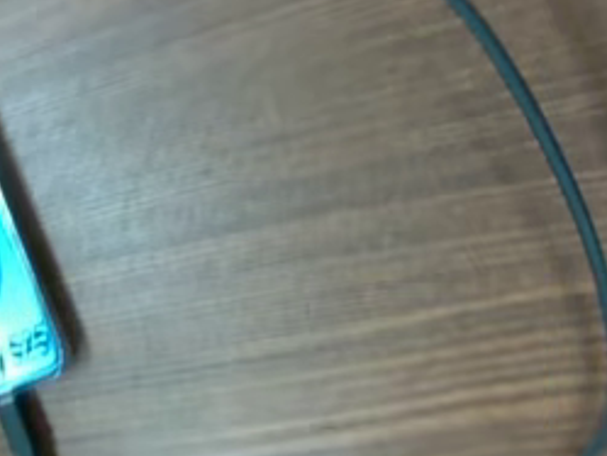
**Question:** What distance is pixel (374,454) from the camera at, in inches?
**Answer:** 9.6 in

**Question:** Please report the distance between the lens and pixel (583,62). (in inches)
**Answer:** 8.4 in

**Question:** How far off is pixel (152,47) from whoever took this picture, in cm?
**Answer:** 25.0 cm

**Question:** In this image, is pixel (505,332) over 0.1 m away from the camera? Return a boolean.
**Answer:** True

